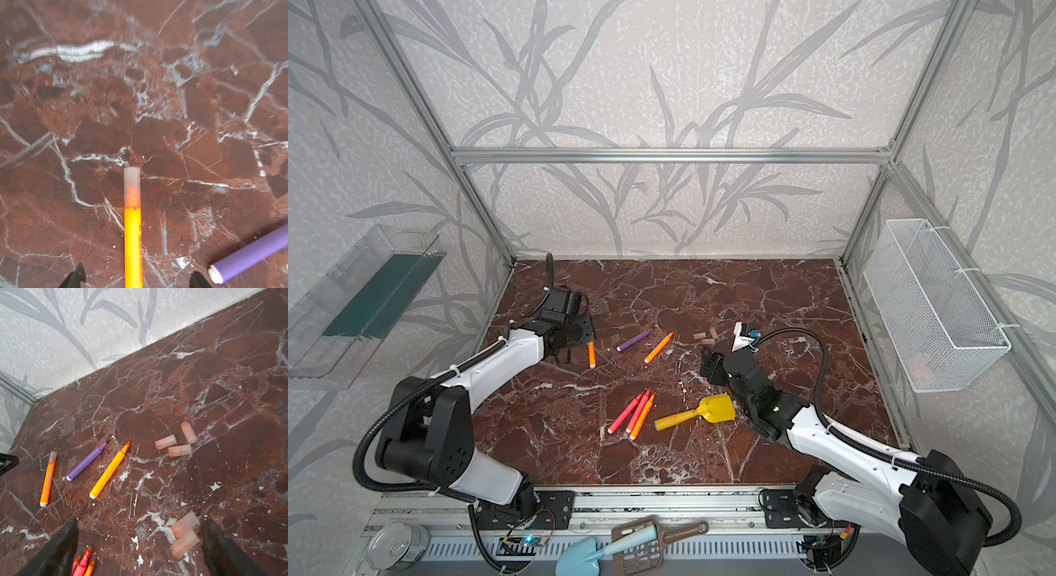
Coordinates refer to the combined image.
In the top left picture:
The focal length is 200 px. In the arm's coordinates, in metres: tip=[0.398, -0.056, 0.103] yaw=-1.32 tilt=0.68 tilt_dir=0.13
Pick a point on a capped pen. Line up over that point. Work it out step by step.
Capped pen: pixel (133, 254)
Where the gripper would land: (124, 252)
Gap right in the image: about 0.008 m
Gap up in the image: about -0.002 m
Image right, in the arm's axes = (cos(yaw), sin(yaw)) = (cos(-1.32), sin(-1.32)) = (0.248, -0.969)
Image up, in the arm's axes = (-sin(yaw), cos(yaw)) = (0.969, 0.248)
Move = gap right * image right + gap up * image up = 0.008 * (0.248, -0.969) + (-0.002) * (0.969, 0.248) = (0.000, -0.008) m
Goal = tip + move = (0.398, -0.056) + (0.000, -0.008) = (0.398, -0.064) m
Distance to move = sqrt(0.000^2 + (-0.008)^2) = 0.008 m
Lined up already (within 0.02 m)? 0.008 < 0.02, so yes
